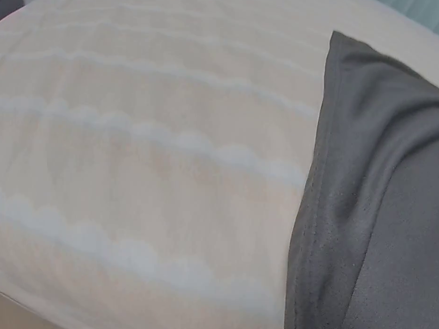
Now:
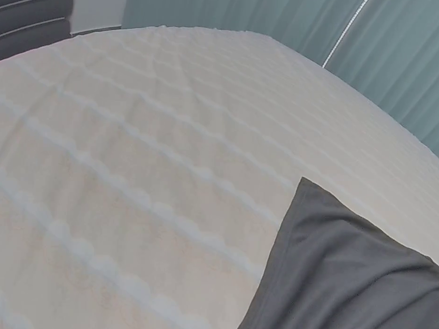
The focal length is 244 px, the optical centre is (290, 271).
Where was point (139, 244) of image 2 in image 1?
[151, 96]
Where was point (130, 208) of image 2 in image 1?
[135, 73]
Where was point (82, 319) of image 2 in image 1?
[89, 172]
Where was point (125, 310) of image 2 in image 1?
[142, 152]
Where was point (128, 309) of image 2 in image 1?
[147, 151]
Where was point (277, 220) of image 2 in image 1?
[305, 69]
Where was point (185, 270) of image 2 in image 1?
[211, 108]
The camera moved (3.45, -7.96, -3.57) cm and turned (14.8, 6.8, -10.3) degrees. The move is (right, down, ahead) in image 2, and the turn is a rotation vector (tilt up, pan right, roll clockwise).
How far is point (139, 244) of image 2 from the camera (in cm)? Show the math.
In image 1: (151, 96)
Lens distortion: too large to triangulate
Depth by eye ≈ 18.7 cm
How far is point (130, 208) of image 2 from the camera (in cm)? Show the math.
In image 1: (135, 73)
Lens distortion: too large to triangulate
Depth by eye ≈ 19.8 cm
